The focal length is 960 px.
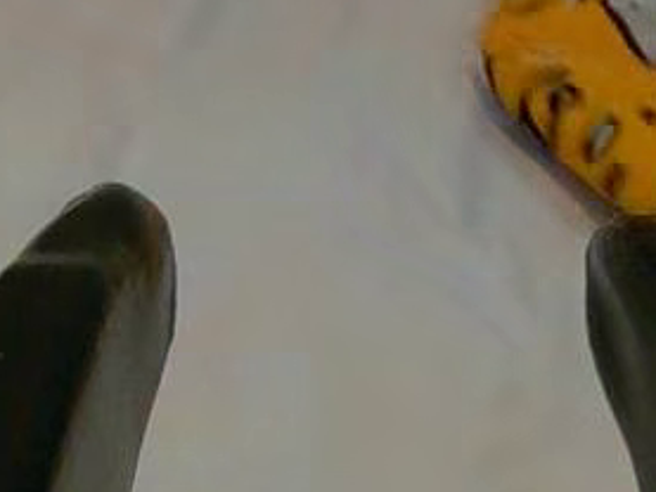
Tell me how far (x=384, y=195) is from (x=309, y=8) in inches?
7.08

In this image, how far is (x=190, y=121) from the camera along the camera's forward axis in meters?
0.461

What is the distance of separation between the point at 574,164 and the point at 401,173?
0.268 ft

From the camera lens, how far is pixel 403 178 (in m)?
0.467

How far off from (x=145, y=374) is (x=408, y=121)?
1.385 ft

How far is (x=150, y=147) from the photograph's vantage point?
17.27 inches

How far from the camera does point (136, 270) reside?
86 mm

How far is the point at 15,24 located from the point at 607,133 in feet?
0.984

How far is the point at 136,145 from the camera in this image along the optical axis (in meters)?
0.436

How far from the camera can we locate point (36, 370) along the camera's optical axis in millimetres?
68

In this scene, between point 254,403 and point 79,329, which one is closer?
point 79,329

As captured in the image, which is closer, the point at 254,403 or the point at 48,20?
the point at 254,403

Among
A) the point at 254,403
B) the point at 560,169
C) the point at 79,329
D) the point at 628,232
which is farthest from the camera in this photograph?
the point at 560,169

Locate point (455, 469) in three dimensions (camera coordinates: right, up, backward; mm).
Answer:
(43, -76, -339)

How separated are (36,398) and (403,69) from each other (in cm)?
49.8

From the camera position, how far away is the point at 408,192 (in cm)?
45.9

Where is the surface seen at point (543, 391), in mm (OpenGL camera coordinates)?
(82, -55, -377)

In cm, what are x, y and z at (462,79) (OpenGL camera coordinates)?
(7.8, 9.7, -55.7)

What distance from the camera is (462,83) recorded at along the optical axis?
55.2 centimetres

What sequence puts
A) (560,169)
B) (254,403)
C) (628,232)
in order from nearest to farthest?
(628,232) → (254,403) → (560,169)

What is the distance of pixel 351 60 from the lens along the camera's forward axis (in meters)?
0.544

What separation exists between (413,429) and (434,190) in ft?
0.491
